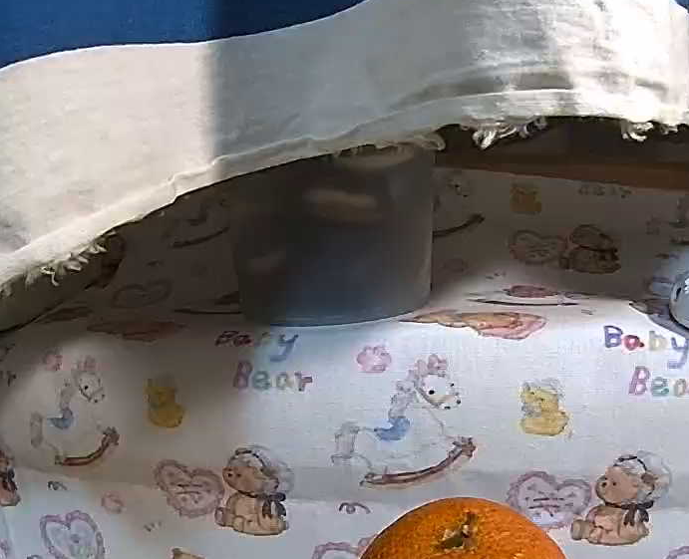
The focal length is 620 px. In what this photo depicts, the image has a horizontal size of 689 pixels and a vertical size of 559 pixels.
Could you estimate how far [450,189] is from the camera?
0.312 m

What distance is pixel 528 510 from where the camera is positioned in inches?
7.50

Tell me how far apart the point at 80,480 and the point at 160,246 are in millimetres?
145

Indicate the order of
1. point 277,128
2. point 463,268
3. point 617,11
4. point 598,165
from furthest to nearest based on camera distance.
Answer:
1. point 598,165
2. point 463,268
3. point 277,128
4. point 617,11

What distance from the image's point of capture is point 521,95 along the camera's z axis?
127 millimetres

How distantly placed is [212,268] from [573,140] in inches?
8.07

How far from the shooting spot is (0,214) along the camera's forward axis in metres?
0.118

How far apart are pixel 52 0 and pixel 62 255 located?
6.1 cm

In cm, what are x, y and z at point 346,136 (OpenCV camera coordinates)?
(0.0, -4.0, 16.8)

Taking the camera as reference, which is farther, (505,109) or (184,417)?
(184,417)

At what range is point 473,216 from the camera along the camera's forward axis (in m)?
0.305

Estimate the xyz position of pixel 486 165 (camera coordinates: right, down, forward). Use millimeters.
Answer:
(72, -62, 314)

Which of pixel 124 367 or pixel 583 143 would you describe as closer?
pixel 124 367

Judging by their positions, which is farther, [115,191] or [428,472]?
[428,472]

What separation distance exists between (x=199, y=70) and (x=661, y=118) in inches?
4.93

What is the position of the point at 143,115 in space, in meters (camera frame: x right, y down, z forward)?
(-0.052, -0.044, 0.148)

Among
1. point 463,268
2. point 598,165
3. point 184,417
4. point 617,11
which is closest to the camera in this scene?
point 617,11

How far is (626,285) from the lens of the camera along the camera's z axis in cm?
25.3

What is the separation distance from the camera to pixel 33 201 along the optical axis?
0.122 metres

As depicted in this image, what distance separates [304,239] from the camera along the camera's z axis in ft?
0.705

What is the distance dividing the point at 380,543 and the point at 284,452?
92 mm

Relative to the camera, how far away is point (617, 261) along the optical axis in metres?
0.266

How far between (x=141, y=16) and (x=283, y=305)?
4.42 inches
